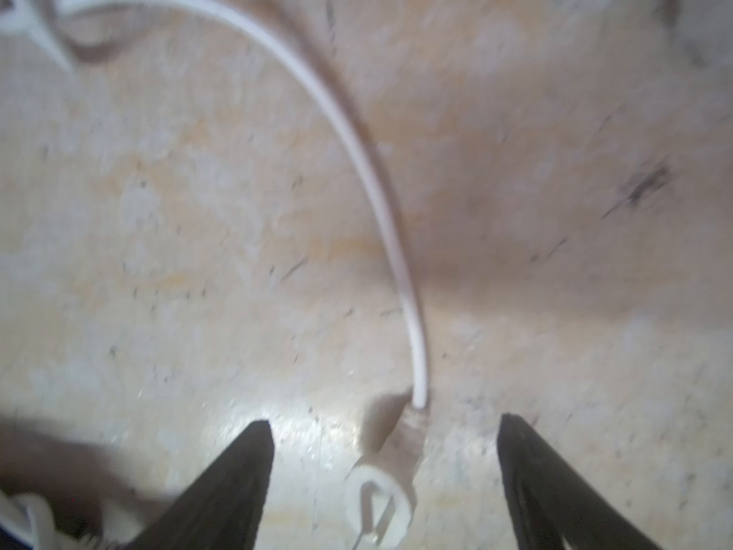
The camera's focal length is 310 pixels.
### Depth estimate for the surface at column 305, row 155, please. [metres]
0.157 metres, roughly.

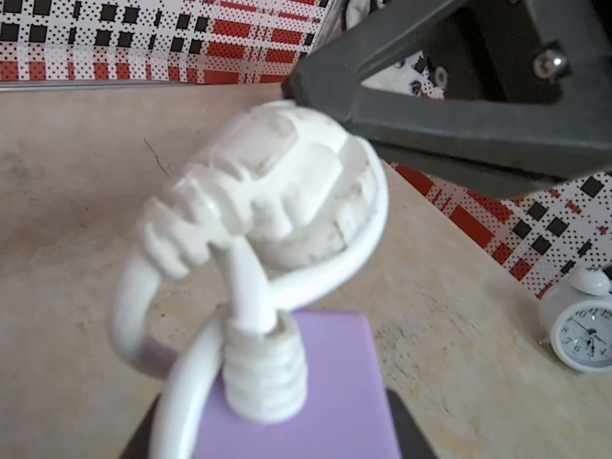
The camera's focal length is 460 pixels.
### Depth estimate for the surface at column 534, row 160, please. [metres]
0.121 metres, roughly.

